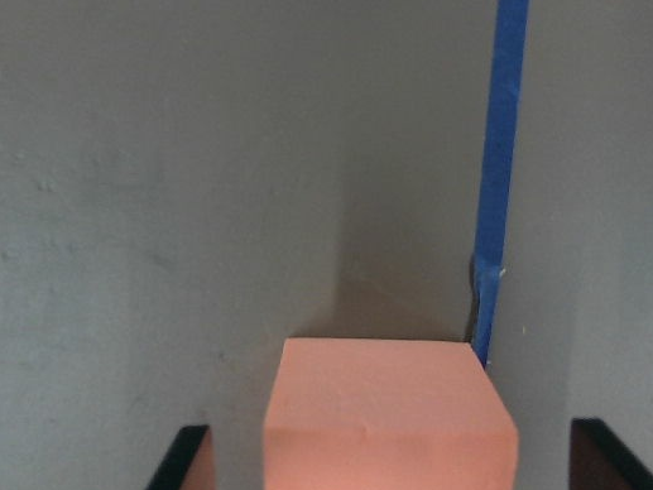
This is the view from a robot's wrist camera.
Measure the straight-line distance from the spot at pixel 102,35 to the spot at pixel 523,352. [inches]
6.7 inches
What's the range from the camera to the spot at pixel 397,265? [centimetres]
19.3 centimetres
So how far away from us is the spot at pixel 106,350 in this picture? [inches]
7.7 inches
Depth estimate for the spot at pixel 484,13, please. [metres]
0.179 metres
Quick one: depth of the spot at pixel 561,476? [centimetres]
20.9 centimetres
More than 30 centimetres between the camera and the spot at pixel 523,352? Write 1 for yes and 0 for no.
0
